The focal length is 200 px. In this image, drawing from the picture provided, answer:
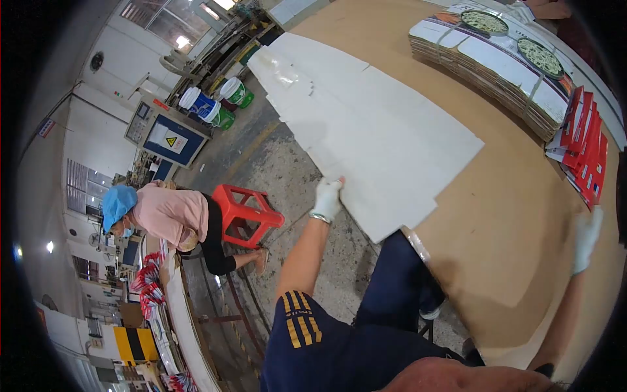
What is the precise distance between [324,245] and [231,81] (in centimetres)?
283.9

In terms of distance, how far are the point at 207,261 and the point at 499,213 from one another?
5.104 feet

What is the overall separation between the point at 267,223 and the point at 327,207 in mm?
1113

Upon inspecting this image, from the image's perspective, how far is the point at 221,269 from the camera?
1.24m

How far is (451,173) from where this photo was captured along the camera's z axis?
0.40m

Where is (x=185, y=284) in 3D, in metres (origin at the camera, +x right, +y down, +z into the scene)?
(-0.812, 0.506, 0.877)

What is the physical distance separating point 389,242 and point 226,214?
3.580 feet

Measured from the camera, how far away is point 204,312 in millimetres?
1819

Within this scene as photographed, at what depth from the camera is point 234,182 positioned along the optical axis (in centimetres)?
204.9

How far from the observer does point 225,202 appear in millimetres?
1230

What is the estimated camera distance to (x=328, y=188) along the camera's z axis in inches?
19.49

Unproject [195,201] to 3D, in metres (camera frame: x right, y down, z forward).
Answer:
(-0.779, 0.026, 1.030)

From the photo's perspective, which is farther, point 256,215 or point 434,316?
point 256,215

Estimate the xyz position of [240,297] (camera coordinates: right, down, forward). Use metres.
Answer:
(-0.770, 0.912, 1.556)

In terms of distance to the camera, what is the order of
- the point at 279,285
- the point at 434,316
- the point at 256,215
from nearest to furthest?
1. the point at 279,285
2. the point at 434,316
3. the point at 256,215

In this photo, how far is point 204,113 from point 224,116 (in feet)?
1.04

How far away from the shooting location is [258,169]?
6.259 feet

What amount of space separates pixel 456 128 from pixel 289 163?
4.799 feet

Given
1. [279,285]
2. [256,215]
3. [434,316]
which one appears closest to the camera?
[279,285]

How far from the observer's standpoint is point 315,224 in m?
0.45

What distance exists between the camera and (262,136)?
1992 mm
